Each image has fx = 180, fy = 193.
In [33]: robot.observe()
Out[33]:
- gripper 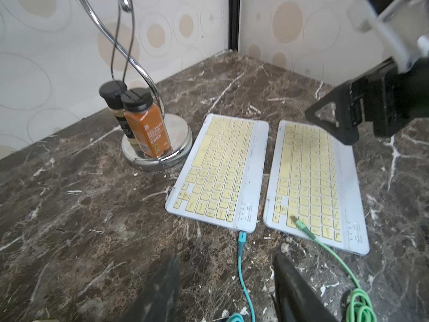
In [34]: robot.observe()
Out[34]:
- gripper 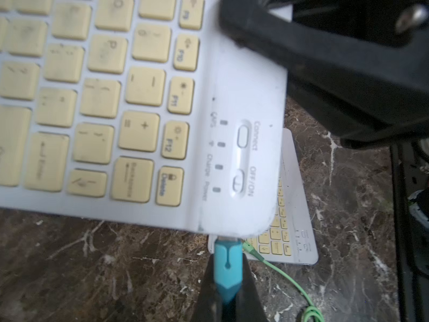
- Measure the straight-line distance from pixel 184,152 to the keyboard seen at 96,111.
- 1.5 inches
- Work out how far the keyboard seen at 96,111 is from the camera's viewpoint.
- 2.9 inches
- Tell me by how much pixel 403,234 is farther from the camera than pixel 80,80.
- 6.9 inches
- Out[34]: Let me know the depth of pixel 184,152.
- 2.7 inches
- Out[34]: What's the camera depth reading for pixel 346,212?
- 10.7 inches
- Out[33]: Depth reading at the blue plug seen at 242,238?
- 10.2 inches
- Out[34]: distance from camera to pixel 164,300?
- 8.4 inches
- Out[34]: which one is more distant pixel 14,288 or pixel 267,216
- Pixel 14,288
